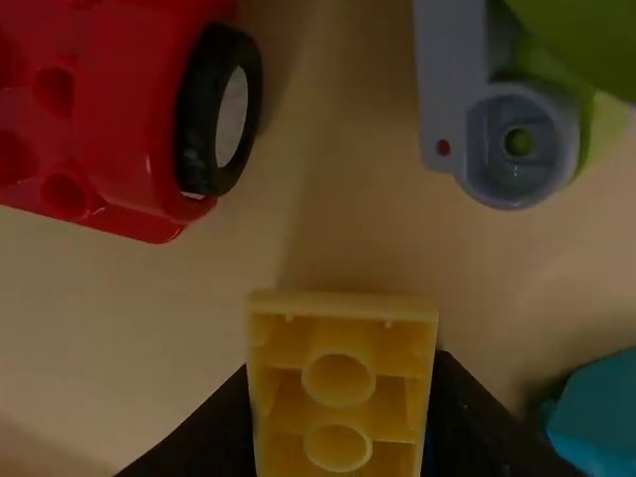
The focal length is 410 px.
Operator: How far are the pincers' tips from the red wheeled block near (116,107)?
A: 7.2 centimetres
B: 3.7 centimetres
Robot: A
Operator: Exercise: find the lateral displacement from the fingertips to the teal block near (619,408).
A: right by 5.3 centimetres
B: left by 5.3 centimetres
Robot: A
Operator: How far is the yellow block near (341,387) from the end of the gripper fingers?
Robot: 2.0 centimetres
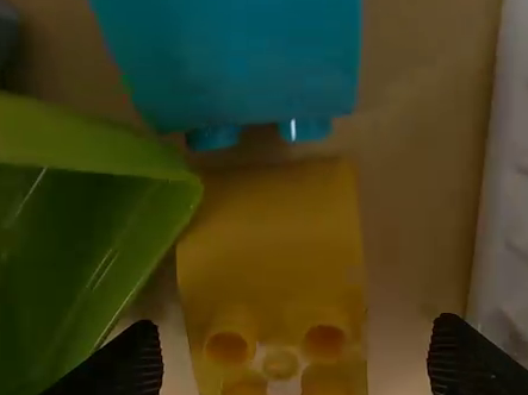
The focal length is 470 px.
Operator: How far are the pincers' tips from the yellow block near (277,265)?
A: 1.2 centimetres
B: 2.6 centimetres
C: 0.3 centimetres
D: 0.6 centimetres
Robot: B
Operator: Exercise: find the lateral displacement from the fingertips to the turquoise block near (238,14).
Robot: left by 0.8 centimetres
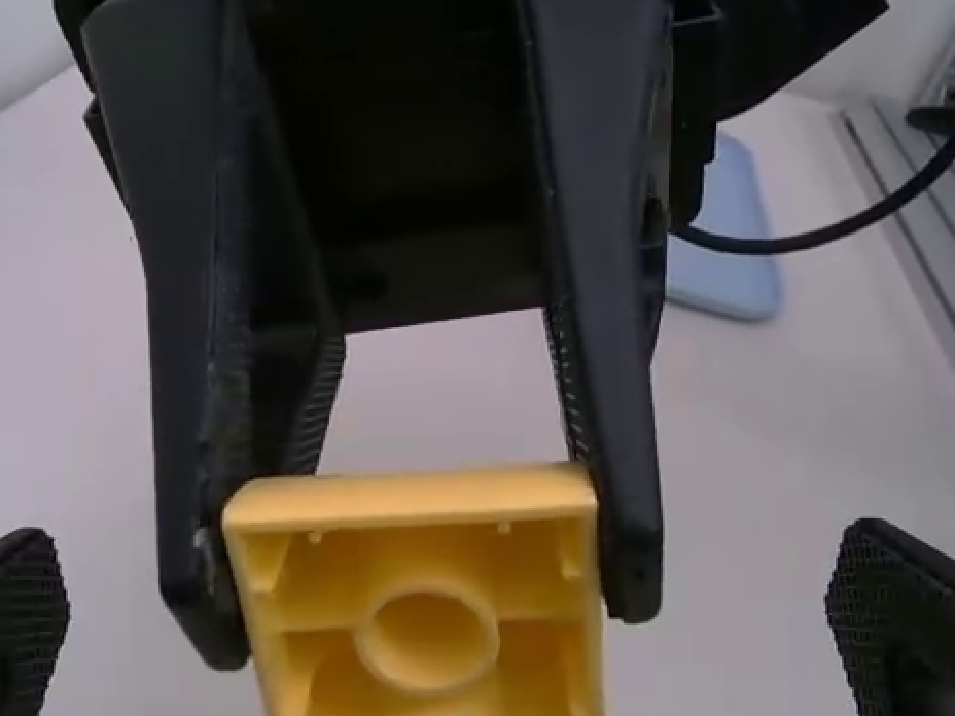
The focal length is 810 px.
Operator: How far are the pincers' tips from the yellow block near (425,628)?
Robot: 2.2 centimetres
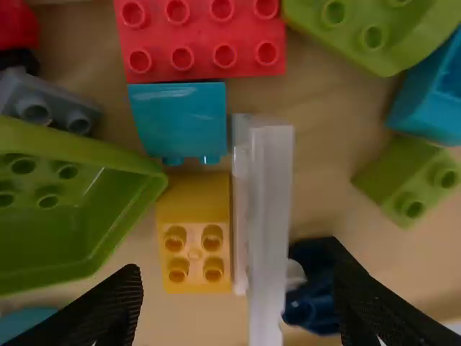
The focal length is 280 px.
Operator: How far are the pincers' tips from the yellow brick near (194,234)?
A: 3.2 centimetres
B: 1.5 centimetres
C: 2.2 centimetres
Robot: A
